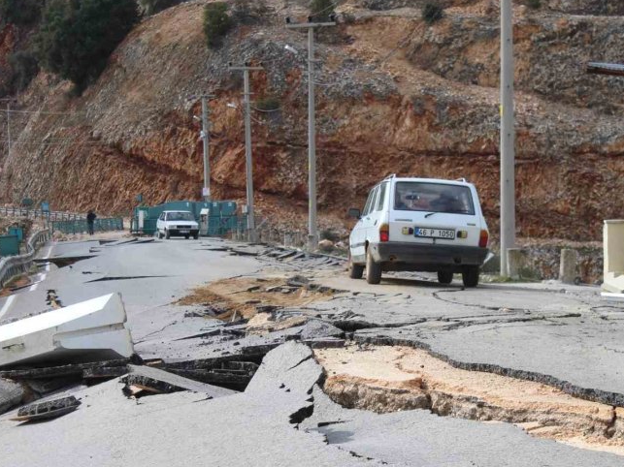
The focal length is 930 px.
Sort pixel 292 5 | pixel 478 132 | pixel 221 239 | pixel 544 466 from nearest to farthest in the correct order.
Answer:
pixel 544 466
pixel 221 239
pixel 478 132
pixel 292 5

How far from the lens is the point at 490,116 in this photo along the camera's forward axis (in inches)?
2260

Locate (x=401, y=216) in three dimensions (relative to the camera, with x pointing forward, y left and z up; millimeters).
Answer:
(15804, -1526, 290)

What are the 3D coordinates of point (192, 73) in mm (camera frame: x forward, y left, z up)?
(65630, 8372, 11278)

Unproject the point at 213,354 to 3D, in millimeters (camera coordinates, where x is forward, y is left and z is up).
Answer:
(8587, 913, -1116)

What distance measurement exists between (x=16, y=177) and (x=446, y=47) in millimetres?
37078

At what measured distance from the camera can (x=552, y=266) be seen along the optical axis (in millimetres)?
48521

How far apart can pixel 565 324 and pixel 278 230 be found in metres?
43.2

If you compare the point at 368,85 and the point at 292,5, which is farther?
the point at 292,5

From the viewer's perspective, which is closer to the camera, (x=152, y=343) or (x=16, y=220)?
(x=152, y=343)

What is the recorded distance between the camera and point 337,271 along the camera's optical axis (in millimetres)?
21139

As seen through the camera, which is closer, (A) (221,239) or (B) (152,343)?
(B) (152,343)

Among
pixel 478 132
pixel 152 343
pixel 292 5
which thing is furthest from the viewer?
pixel 292 5

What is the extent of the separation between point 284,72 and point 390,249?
1884 inches

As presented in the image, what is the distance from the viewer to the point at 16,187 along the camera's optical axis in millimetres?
77046

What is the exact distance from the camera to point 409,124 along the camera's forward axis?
58135 millimetres

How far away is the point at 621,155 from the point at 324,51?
21.2 meters

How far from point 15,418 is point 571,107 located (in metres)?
57.5

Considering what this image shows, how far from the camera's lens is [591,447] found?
4980 millimetres

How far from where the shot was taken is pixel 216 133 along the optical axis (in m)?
61.2

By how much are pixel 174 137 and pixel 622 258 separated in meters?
48.5

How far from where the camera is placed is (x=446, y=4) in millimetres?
68921

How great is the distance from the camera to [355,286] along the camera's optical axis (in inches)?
640
